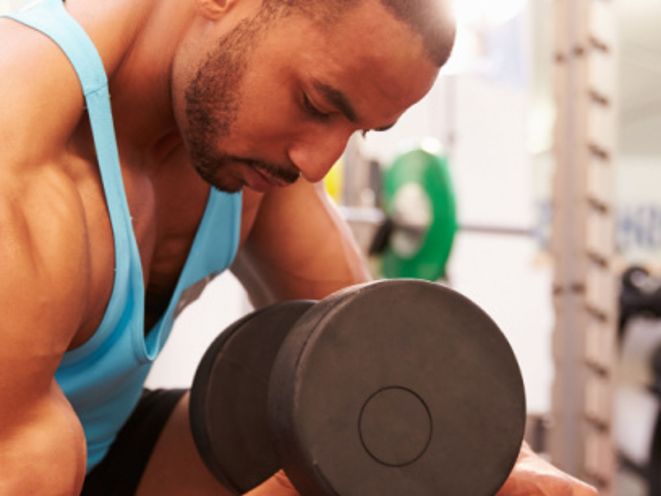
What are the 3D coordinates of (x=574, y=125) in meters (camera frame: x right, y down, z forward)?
(0.63, -0.32, 2.42)

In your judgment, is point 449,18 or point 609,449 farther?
point 609,449

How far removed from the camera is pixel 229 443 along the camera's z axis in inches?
38.8

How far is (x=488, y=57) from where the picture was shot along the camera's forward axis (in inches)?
146

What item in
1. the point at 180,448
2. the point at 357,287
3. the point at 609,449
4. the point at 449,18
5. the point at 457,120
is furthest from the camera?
the point at 457,120

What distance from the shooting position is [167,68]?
0.96 meters

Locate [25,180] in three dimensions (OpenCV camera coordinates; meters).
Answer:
(-0.26, -0.06, 0.77)

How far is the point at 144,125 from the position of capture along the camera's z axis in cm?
100

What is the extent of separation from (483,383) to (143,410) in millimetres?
608

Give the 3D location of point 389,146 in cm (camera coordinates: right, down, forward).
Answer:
(24, -41, 374)

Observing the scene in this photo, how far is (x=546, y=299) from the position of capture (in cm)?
428

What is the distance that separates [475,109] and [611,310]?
5.86 feet

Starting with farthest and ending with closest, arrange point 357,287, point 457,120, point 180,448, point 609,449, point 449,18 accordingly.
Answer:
point 457,120 → point 609,449 → point 180,448 → point 449,18 → point 357,287

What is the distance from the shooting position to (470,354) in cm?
81

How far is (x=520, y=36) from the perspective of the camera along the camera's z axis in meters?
4.02

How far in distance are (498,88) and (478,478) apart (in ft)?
11.2

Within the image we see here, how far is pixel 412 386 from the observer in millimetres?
777

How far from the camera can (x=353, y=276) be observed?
1258 mm

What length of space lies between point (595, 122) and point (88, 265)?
6.05ft

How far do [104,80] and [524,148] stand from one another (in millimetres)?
3435

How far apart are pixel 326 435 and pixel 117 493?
1.78ft

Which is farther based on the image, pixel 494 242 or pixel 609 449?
pixel 494 242

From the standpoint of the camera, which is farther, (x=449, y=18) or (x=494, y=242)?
(x=494, y=242)
